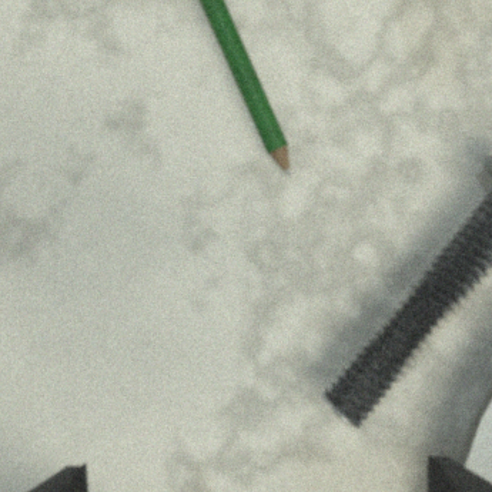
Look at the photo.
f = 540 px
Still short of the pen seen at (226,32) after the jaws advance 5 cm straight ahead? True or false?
true
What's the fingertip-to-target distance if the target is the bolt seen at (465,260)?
It's 9.1 cm.
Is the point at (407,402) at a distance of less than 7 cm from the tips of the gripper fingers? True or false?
false
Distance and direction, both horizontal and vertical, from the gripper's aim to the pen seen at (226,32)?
About 0.9 cm to the left and 10.5 cm up.
